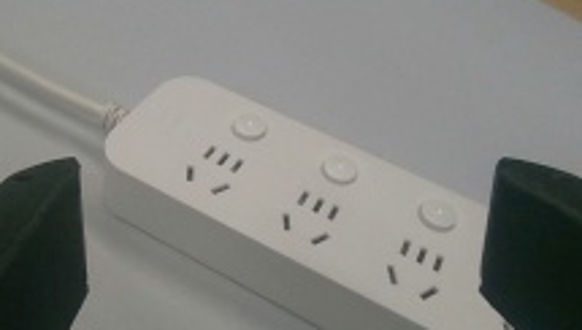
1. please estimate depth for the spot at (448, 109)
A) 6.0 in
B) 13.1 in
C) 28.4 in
B) 13.1 in
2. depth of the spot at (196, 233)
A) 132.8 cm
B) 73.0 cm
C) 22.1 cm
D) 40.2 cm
C) 22.1 cm
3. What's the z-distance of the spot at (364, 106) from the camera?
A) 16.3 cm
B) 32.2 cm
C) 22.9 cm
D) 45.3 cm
B) 32.2 cm
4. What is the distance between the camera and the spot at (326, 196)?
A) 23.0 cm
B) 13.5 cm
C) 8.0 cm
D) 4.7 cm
A) 23.0 cm
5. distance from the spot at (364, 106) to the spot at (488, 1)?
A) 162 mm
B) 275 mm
A) 162 mm
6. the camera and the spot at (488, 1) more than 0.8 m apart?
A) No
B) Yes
A) No
